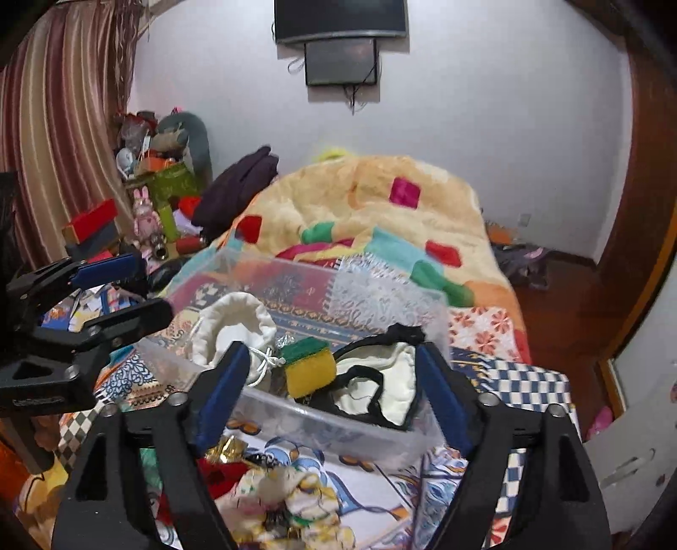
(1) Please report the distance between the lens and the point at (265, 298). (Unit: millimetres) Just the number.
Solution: 328
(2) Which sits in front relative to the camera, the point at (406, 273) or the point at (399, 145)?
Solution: point at (406, 273)
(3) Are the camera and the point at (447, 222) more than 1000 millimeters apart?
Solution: no
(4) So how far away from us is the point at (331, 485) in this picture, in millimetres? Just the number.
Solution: 155
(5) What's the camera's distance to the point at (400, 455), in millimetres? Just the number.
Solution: 146
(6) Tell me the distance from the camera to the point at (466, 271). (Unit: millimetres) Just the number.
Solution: 494
